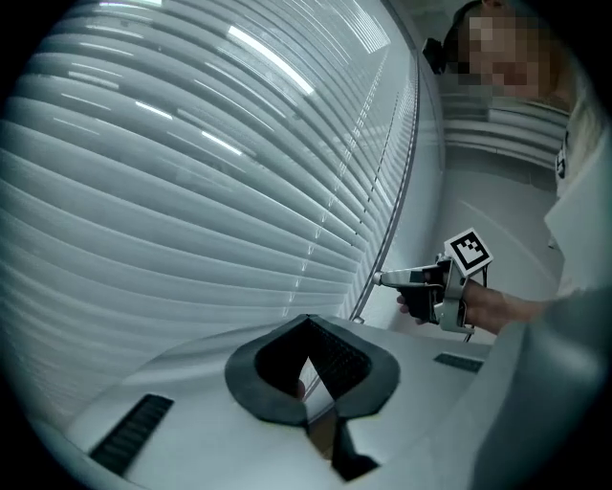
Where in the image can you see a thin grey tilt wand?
(401, 207)

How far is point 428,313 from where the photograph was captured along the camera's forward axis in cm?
19.1

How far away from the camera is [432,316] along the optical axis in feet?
0.614
